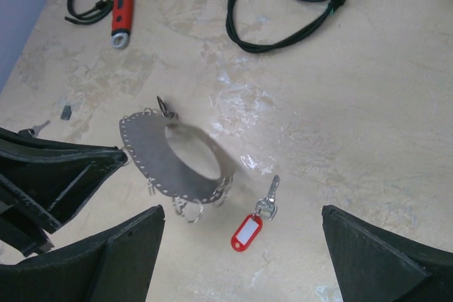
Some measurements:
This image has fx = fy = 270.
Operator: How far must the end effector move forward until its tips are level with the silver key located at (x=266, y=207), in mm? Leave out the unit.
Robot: 94
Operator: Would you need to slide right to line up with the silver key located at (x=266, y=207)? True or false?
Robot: true
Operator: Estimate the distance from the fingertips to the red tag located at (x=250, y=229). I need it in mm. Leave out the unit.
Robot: 186
